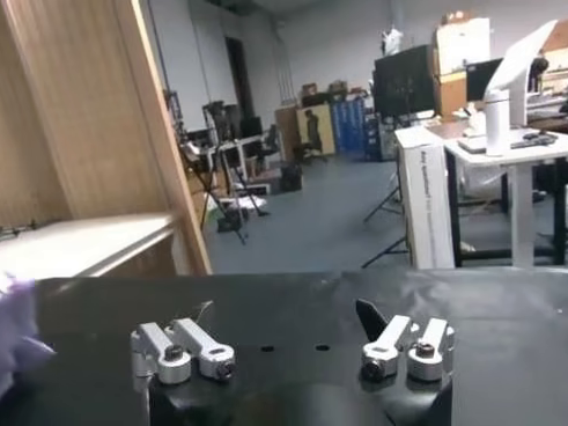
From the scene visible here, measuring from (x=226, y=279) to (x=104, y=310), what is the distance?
0.689 ft

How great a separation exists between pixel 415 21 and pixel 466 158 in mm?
7524

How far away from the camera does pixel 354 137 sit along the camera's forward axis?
7444 millimetres

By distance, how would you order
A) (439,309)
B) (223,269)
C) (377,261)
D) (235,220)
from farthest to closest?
(235,220) > (223,269) > (377,261) > (439,309)

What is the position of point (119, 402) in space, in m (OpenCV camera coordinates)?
(-0.176, 0.203, 0.395)

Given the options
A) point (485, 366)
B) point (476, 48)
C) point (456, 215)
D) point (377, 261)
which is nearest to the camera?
point (485, 366)

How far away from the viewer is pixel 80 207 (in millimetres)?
1756

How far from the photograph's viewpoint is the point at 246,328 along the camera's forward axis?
1.636ft

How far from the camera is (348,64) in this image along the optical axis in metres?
7.643

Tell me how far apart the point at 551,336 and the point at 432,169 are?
86.1 centimetres

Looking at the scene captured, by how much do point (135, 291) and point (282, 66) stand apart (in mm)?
7679

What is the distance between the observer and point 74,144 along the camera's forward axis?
5.515ft

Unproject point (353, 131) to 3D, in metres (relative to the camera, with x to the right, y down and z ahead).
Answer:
(1.324, -1.562, 7.415)

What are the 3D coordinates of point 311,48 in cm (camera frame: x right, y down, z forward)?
(53.8, -323.5, 756.4)

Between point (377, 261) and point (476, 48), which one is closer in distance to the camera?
point (377, 261)

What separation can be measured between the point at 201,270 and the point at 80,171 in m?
0.848

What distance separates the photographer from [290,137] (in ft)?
24.567

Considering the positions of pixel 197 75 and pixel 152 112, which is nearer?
pixel 152 112

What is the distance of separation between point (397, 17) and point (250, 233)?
604.6cm

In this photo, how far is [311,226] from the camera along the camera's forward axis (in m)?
3.650

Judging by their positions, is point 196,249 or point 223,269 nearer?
point 196,249

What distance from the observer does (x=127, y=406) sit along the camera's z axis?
38.7 cm

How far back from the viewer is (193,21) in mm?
7086
